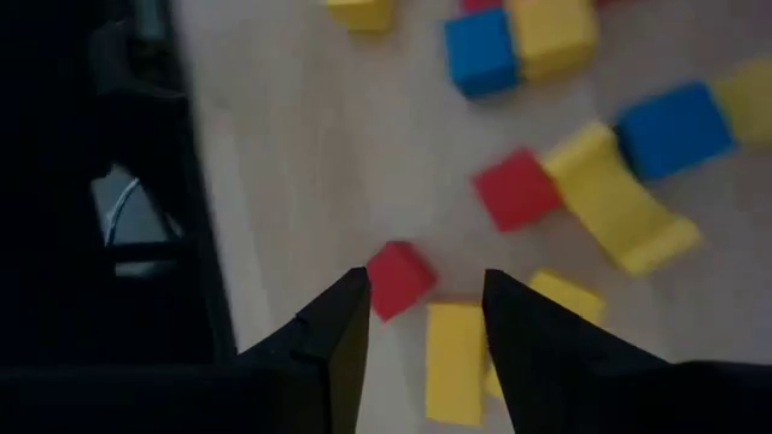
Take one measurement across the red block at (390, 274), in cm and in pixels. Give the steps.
Actual size ~ 3.1 cm
Endpoints: (374, 255), (415, 303)
Size in the image = sqrt((415 - 374)**2 + (303 - 255)**2) = 63 px
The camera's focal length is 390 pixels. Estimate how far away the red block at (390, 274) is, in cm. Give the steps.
Depth = focal length * actual size / size in the image = 390 * 3.1 / 63 = 19.2 cm
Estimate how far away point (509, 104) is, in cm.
20.4
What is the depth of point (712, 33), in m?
0.173
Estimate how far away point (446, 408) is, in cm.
19.2
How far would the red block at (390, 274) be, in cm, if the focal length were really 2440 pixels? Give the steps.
Depth = focal length * actual size / size in the image = 2440 * 3.1 / 63 = 120.1 cm
